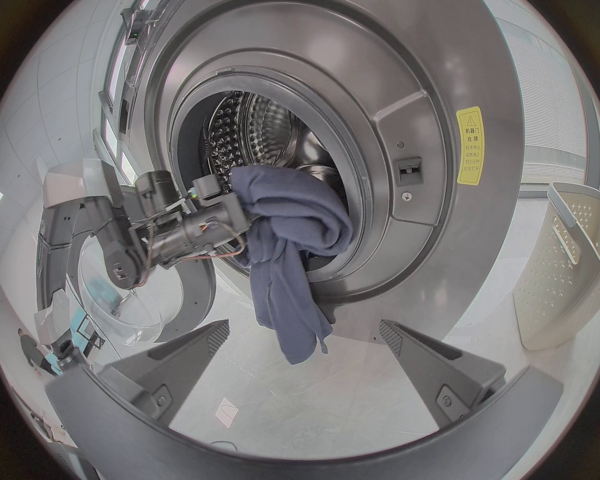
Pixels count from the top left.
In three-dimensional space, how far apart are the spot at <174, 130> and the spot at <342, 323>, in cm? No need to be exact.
It's about 49 centimetres.
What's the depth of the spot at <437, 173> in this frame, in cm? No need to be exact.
Maybe 9 centimetres.
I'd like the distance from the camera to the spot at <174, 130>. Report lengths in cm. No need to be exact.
The spot at <174, 130> sits about 16 centimetres away.
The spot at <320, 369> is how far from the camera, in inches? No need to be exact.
It's roughly 16 inches from the lens.
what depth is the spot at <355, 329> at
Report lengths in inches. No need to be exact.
Somewhere near 14 inches.
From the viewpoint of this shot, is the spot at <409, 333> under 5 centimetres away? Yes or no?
no
